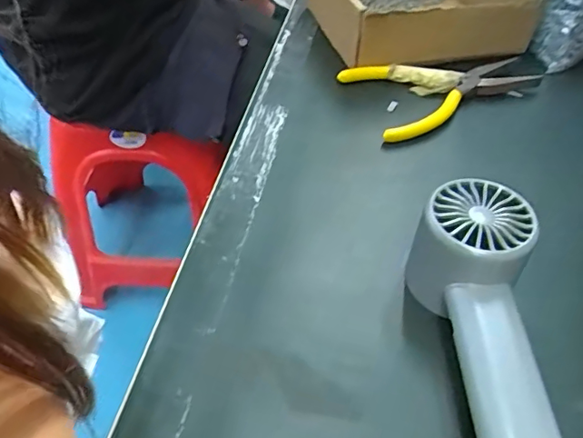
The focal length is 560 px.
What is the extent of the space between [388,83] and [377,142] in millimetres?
74

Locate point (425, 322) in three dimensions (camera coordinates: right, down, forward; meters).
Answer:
(0.071, 0.055, 0.294)

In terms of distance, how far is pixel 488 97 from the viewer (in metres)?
0.438

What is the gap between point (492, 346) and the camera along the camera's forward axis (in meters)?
0.258

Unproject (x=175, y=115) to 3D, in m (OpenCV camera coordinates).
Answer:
(-0.178, -0.158, 0.854)

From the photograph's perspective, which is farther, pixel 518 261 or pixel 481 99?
pixel 481 99

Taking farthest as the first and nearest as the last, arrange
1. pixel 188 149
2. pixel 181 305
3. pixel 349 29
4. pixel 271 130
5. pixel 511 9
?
pixel 188 149 → pixel 349 29 → pixel 511 9 → pixel 271 130 → pixel 181 305

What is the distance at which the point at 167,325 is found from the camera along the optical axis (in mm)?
279

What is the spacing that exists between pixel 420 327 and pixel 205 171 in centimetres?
73.3

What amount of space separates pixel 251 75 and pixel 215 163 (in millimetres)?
221

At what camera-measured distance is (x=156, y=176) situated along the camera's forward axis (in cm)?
142.8

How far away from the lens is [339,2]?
0.496 m

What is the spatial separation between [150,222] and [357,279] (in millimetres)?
1191

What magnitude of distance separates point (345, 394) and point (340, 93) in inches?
10.53

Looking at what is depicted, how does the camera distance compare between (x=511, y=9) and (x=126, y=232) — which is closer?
(x=511, y=9)

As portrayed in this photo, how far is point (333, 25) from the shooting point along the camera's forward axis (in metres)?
0.537

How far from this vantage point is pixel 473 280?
0.267 m

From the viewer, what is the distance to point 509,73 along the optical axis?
17.39 inches

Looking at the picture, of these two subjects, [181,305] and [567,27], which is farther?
[567,27]

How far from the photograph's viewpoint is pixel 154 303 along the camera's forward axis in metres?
1.182

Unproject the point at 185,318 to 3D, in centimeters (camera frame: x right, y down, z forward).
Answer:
(-5.4, 5.1, 28.3)

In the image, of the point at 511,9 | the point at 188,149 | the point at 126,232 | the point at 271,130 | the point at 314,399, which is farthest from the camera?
the point at 126,232

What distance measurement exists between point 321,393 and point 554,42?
14.54 inches
